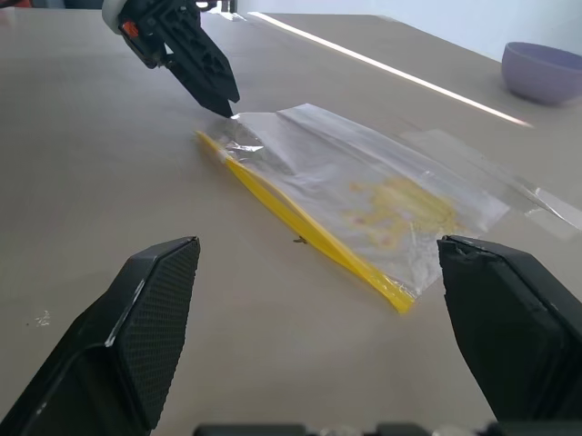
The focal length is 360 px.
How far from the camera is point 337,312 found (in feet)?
0.618

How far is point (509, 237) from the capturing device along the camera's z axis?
258 mm

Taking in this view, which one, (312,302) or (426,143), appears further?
(426,143)

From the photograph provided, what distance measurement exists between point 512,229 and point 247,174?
20.3 cm

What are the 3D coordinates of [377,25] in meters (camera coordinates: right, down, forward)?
(0.199, -0.421, 0.779)

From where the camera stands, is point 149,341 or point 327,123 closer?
point 149,341

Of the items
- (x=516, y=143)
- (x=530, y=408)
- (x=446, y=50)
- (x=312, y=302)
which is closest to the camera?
(x=530, y=408)

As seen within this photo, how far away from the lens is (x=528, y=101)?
0.512m

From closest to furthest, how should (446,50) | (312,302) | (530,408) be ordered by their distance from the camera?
(530,408) → (312,302) → (446,50)

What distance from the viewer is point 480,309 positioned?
7.8 cm

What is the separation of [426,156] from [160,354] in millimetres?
317

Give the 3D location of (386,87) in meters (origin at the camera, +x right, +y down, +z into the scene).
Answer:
(0.133, -0.174, 0.477)

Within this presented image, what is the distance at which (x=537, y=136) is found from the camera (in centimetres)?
41.6

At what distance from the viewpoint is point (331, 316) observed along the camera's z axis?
18.6 centimetres

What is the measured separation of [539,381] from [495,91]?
577 millimetres

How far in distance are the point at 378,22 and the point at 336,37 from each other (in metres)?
0.229

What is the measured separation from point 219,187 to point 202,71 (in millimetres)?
117

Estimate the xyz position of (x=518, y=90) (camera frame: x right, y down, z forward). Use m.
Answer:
(0.338, -0.185, 0.517)

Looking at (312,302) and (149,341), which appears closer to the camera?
(149,341)

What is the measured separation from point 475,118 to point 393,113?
11.1 cm

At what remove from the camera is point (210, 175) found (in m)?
0.266

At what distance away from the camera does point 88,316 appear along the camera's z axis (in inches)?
2.47

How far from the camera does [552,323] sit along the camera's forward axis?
60 mm
